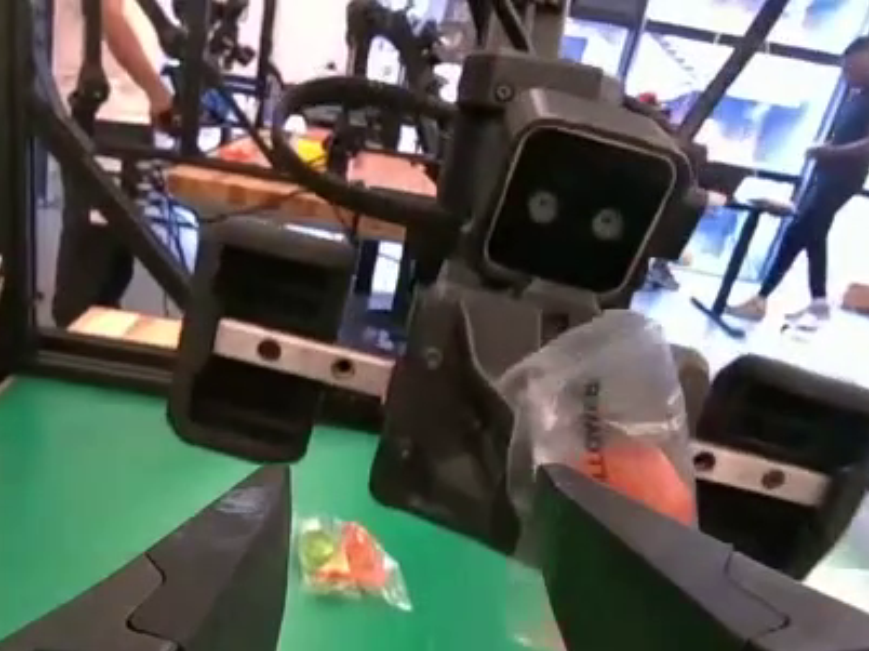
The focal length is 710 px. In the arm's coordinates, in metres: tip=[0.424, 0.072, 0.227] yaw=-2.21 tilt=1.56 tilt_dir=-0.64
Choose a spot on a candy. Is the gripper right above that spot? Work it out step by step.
Candy: pixel (627, 442)
Spot straight below the gripper: below the image
Error right in the image ≈ 0.032 m
Error up in the image ≈ 0.012 m
Image right, in the arm's axes = (cos(yaw), sin(yaw)) = (cos(-2.21), sin(-2.21)) = (-0.597, -0.803)
Image up, in the arm's axes = (-sin(yaw), cos(yaw)) = (0.803, -0.597)
Move = error right × image right + error up × image up = 0.032 × (-0.597, -0.803) + 0.012 × (0.803, -0.597) = (-0.009, -0.033) m
Goal = tip + move = (0.424, 0.072) + (-0.009, -0.033) = (0.415, 0.039) m
Length of the move = √((-0.009)² + (-0.033)²) = 0.034 m
Lined up (within 0.02 m)? 0.034 ≥ 0.02, so no
